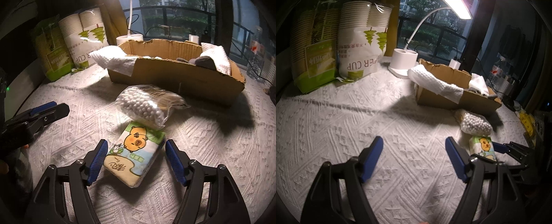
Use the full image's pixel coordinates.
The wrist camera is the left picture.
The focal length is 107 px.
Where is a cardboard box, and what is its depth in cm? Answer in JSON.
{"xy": [180, 76], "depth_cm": 14.4}
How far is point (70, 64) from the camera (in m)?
0.30
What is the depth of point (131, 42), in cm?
24.1
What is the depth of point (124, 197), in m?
0.09
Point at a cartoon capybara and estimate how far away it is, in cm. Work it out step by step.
Position in the image: (135, 140)
Edges: (129, 151), (144, 127)
Size in pixels = √((144 - 129)² + (151 - 127)²) = 28 px
Real size ≈ 3.0 cm
Distance = focal length · real size / size in pixels = 107 · 3.0 / 28 = 11.5 cm
